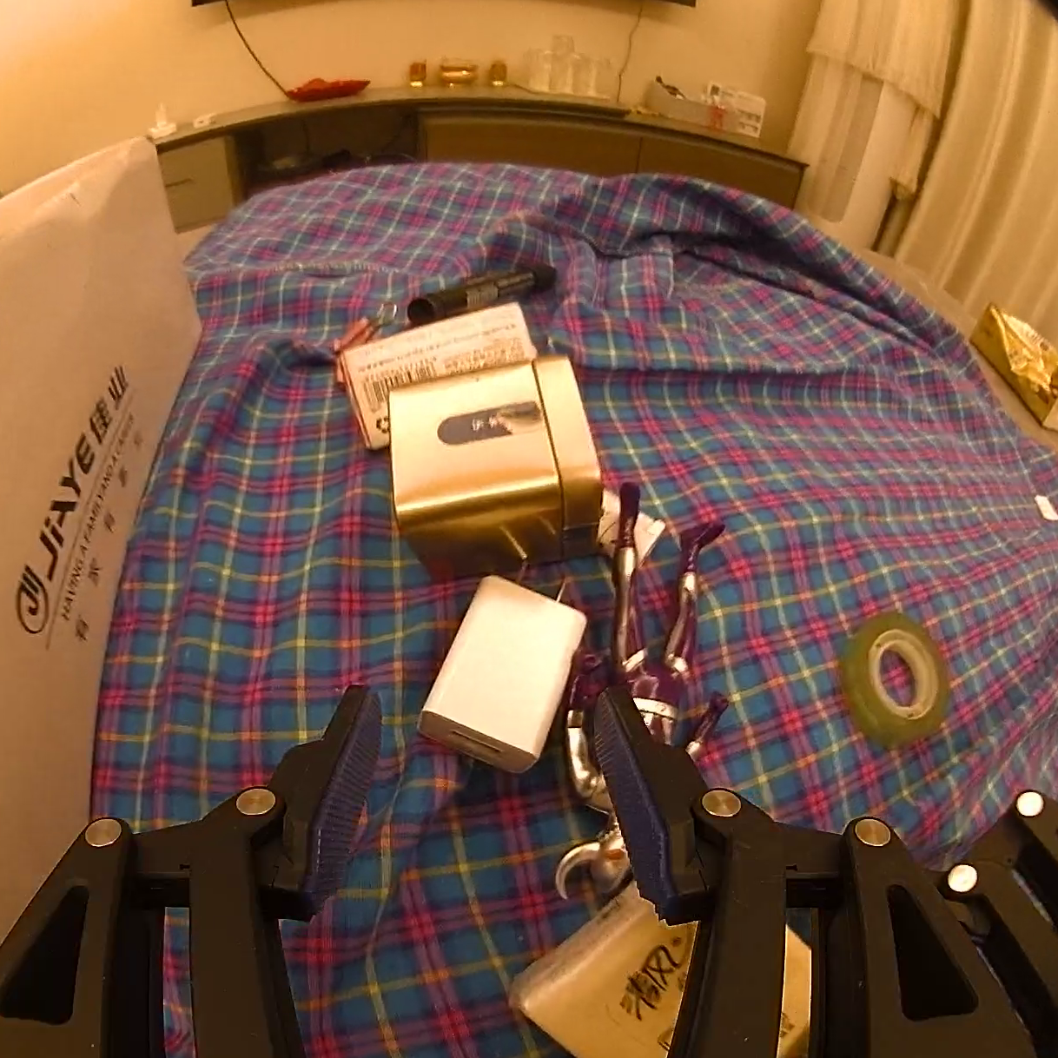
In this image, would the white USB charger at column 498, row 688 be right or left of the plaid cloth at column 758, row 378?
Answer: left
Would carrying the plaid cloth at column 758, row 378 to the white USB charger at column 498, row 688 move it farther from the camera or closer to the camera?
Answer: closer
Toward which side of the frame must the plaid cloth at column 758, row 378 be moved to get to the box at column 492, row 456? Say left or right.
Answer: left
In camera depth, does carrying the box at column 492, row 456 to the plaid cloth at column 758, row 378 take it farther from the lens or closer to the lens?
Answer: farther
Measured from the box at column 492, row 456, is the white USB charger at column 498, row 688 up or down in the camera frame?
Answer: down
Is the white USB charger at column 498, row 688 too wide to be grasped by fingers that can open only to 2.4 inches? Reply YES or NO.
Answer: NO
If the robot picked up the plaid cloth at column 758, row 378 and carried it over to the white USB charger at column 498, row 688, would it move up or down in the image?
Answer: down
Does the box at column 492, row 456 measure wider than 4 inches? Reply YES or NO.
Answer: NO
